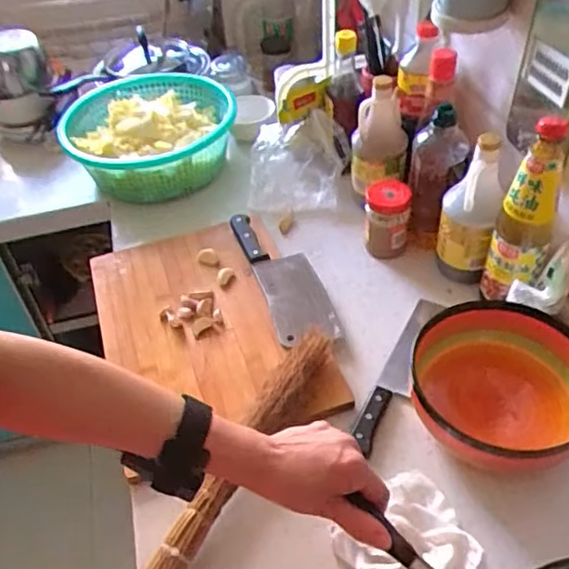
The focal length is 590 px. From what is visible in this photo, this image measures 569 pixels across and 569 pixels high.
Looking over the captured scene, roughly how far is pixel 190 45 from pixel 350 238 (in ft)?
2.18

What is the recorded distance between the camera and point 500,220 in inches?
30.25

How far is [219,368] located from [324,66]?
0.61m

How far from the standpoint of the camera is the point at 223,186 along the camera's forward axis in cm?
107.0

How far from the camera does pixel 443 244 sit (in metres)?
0.83

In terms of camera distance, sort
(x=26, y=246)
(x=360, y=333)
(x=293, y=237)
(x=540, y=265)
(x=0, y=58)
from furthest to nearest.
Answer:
(x=26, y=246)
(x=0, y=58)
(x=293, y=237)
(x=360, y=333)
(x=540, y=265)

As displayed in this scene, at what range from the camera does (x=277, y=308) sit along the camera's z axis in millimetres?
827

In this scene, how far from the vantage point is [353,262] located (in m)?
0.92

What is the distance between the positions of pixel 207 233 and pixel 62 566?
3.054ft

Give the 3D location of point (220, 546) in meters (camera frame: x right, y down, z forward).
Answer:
(-0.067, 0.276, 0.623)

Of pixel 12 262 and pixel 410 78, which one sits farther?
pixel 12 262

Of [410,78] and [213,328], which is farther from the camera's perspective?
[410,78]

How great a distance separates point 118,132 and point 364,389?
2.021 ft

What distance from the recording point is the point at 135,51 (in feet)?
4.14

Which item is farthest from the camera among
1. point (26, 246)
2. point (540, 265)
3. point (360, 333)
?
point (26, 246)

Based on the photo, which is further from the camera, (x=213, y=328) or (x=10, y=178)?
(x=10, y=178)

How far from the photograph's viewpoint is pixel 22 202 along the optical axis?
113.4 centimetres

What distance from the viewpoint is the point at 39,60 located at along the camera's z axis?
3.813 ft

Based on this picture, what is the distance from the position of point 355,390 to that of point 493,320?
192 mm

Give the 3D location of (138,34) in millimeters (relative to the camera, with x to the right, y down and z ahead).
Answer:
(-301, -514, 1215)

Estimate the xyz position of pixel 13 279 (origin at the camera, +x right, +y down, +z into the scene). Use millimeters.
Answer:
(-550, -10, 1199)

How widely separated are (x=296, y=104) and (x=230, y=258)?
1.020ft

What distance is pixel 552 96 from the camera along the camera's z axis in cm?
70.2
